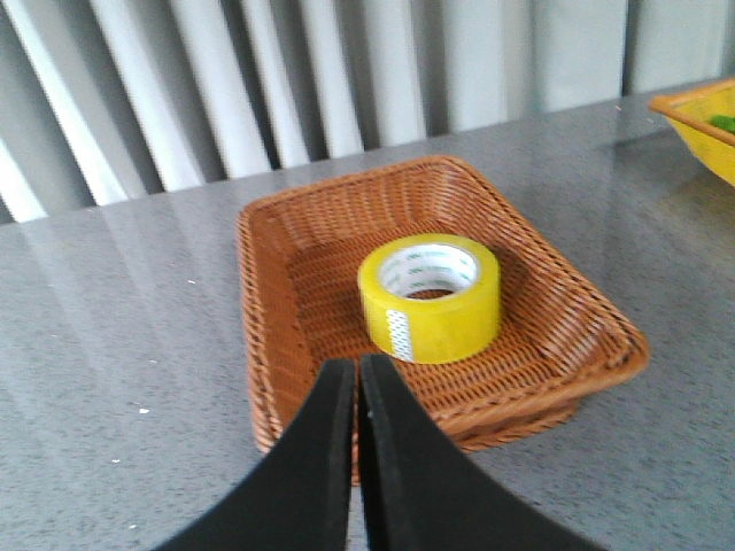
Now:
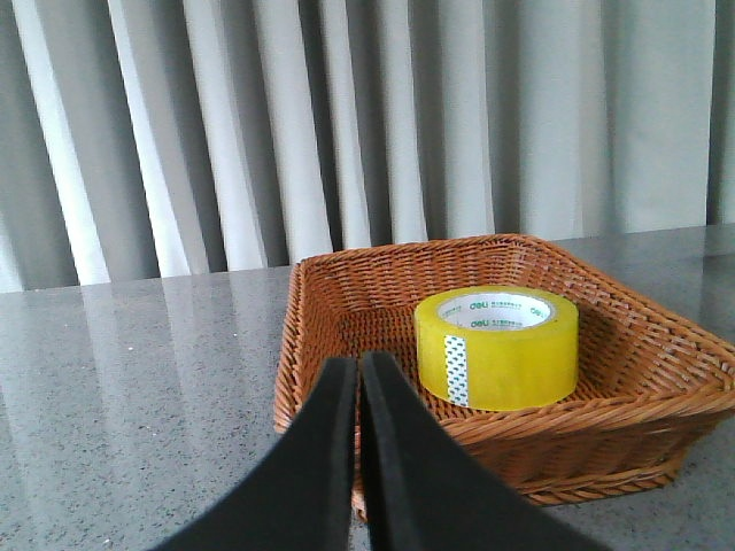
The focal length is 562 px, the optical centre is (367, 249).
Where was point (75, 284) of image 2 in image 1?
[11, 221]
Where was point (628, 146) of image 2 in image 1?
[551, 25]
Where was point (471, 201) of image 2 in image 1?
[400, 97]
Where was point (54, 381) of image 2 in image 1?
[31, 357]
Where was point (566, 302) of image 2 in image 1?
[489, 255]
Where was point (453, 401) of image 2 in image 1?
[398, 357]
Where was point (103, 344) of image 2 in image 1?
[65, 305]
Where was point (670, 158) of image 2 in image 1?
[590, 36]
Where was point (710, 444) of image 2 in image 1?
hidden
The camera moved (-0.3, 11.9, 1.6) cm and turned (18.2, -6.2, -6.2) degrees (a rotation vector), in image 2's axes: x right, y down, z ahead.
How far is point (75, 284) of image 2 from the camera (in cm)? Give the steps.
Match in image 1: (11, 221)
Lens distortion: small
Without the rotation = (11, 221) rotated by (-18.2, 6.2, 6.2) degrees = (79, 365)
Disparity in y = 365 - 284 = 81 px
Pixels from centre = 365 - 249 = 116 px
Depth = (focal length · move down - pixels from centre · move ahead) / disparity = (562 · 11.9 - 116 · 1.6) / 81 = (6687.8 - 185.6) / 81 = 6502.2 / 81 = 80.3 cm
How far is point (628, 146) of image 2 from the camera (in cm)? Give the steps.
Match in image 1: (551, 25)
Lens distortion: small
Without the rotation = (551, 25) rotated by (-18.2, 6.2, 6.2) degrees = (620, 232)
Disparity in y = 232 - 146 = 86 px
Pixels from centre = 232 - 249 = -17 px
Depth = (focal length · move down - pixels from centre · move ahead) / disparity = (562 · 11.9 - (-17) · 1.6) / 86 = (6687.8 - (-27.2)) / 86 = 6715 / 86 = 78.1 cm
